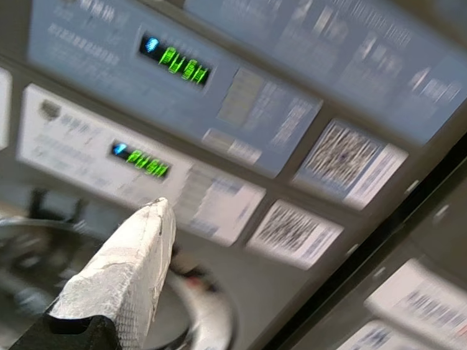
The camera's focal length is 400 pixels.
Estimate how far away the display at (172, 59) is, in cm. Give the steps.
Real size ≈ 6.8 cm
Endpoints: (141, 42), (207, 79)
Apparent size = √((207 - 141)² + (79 - 42)²) = 76 px
Depth = focal length × real size / apparent size = 400 × 6.8 / 76 = 35.8 cm
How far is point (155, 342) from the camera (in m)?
0.753
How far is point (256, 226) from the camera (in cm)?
53.0
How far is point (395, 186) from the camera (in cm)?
48.3
